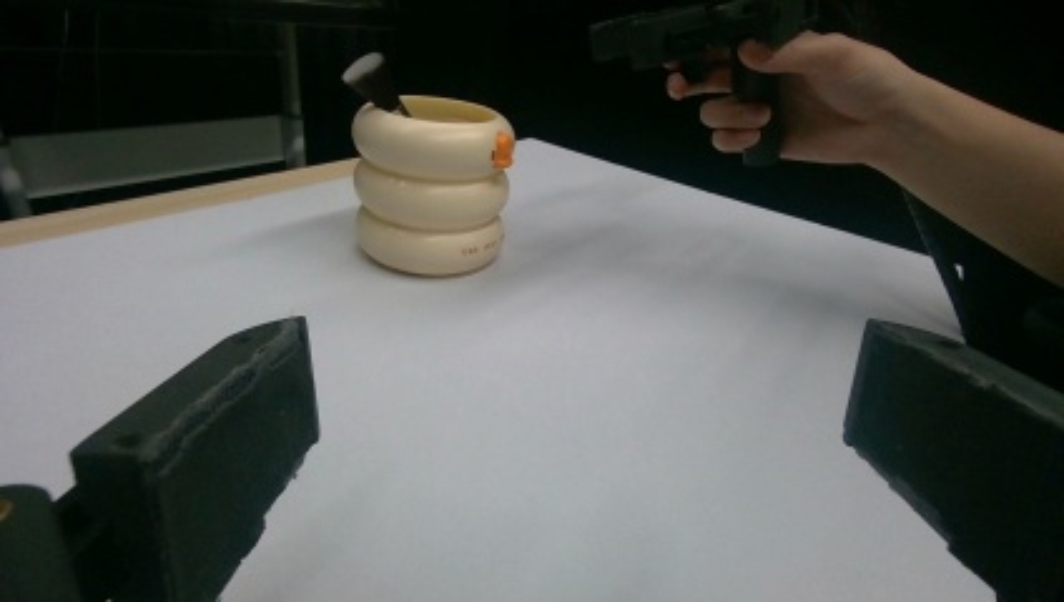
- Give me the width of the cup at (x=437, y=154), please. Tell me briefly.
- The cup at (x=437, y=154) is roughly 0.10 m across.
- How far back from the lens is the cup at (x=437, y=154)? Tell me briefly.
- The distance from the camera to the cup at (x=437, y=154) is 0.32 m.
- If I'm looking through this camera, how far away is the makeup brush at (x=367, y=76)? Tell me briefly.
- The distance from the camera to the makeup brush at (x=367, y=76) is 0.31 m.
